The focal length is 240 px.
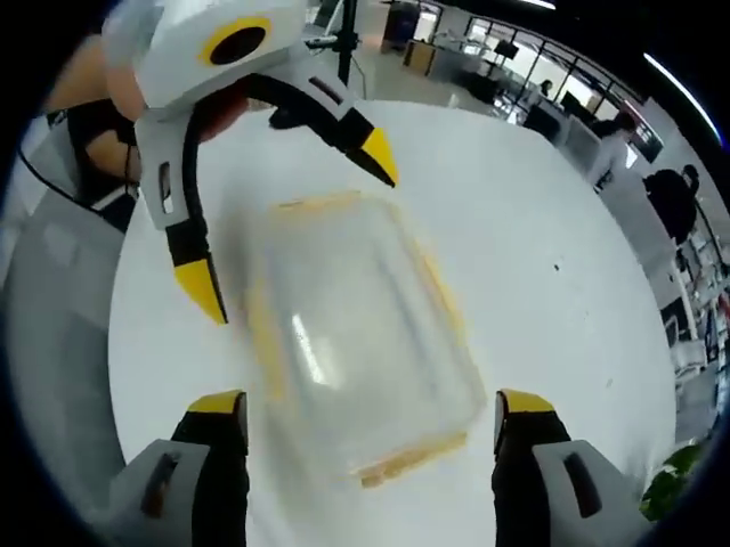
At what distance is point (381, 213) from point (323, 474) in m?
0.26

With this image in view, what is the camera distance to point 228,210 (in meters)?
0.24

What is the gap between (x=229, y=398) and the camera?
0.09m

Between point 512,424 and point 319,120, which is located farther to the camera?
point 319,120

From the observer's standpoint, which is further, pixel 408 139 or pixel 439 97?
pixel 439 97

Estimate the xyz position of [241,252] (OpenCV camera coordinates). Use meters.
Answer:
(-0.129, -0.028, 0.218)

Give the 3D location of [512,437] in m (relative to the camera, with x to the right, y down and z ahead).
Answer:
(0.056, 0.061, 0.067)

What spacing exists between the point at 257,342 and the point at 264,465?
0.11 metres

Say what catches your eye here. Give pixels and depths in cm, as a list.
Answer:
- container (354, 342): 19.4 cm

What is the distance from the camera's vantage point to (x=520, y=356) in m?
0.21

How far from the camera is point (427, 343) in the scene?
0.666 ft

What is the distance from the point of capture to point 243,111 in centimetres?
11.8

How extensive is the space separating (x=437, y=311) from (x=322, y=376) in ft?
0.39

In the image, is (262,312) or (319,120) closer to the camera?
(319,120)

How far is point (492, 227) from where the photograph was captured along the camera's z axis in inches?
11.37

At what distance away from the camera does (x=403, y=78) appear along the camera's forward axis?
278.0 cm

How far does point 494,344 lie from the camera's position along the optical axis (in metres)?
0.21

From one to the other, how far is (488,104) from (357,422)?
4656mm
